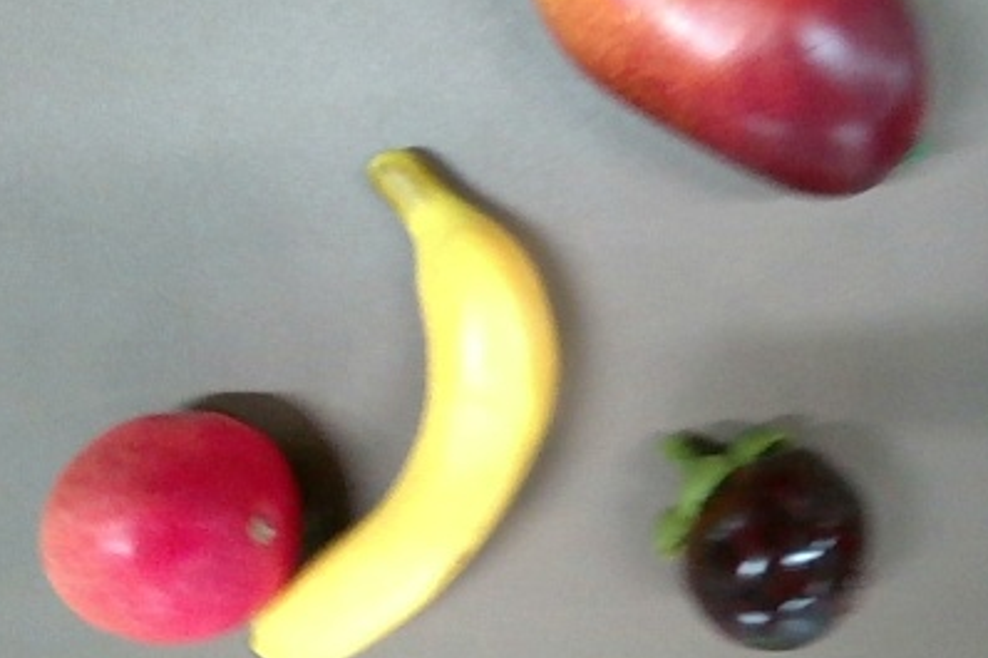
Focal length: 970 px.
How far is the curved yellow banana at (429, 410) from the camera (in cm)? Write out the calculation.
Physical span: about 15.3 cm
Opposite edges: (370, 645), (480, 209)
Span in the image = sqrt((480 - 370)^2 + (645 - 209)^2) = 450 px
Distance from the camera = focal length * physical span / span in the image = 970 * 15.3 / 450 = 33.0 cm
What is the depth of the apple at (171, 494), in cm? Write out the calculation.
Physical span: about 7.4 cm
Opposite edges: (171, 413), (171, 641)
Span in the image = 641 - 413 = 228 px
Distance from the camera = focal length * physical span / span in the image = 970 * 7.4 / 228 = 31.5 cm
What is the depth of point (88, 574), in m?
0.292
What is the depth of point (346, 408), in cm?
33.8
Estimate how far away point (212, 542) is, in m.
0.296
